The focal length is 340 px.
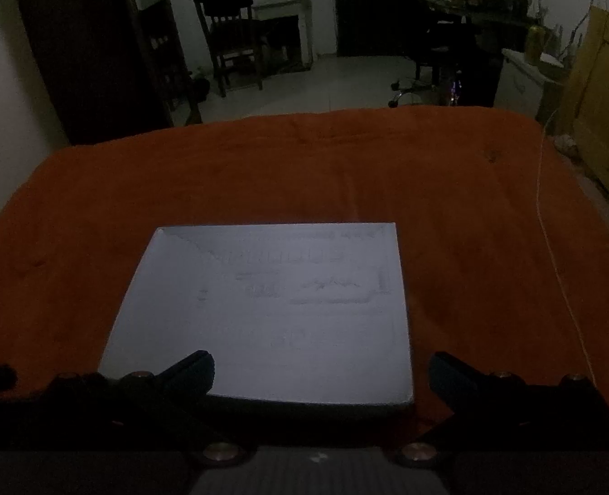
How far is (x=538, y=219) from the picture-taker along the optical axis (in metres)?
0.576

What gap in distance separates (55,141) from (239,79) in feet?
5.577

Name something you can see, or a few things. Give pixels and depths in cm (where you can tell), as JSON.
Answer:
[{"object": "orange cloth", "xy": [480, 222], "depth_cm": 58.7}, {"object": "thin white cord", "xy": [550, 250]}, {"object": "chair", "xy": [231, 37], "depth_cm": 226.5}]

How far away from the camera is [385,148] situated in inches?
30.97

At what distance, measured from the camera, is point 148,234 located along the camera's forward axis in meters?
0.672

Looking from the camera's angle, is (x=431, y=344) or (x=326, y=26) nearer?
(x=431, y=344)

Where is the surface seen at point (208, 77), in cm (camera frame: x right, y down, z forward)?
(-83.9, -147.6, 259.3)

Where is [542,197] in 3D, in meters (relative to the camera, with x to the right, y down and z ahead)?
(0.525, -0.123, 0.619)

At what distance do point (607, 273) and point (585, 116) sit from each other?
0.578 m

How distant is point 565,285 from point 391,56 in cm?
299.9

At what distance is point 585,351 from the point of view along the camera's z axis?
382 millimetres

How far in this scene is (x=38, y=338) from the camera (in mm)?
502

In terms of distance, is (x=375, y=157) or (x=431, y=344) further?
(x=375, y=157)

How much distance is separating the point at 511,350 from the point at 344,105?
1.966 m

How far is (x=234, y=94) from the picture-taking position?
2.471 meters

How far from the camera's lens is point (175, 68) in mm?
1759

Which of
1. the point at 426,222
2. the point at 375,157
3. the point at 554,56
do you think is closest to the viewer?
the point at 426,222

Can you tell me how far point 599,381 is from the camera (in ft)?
1.126
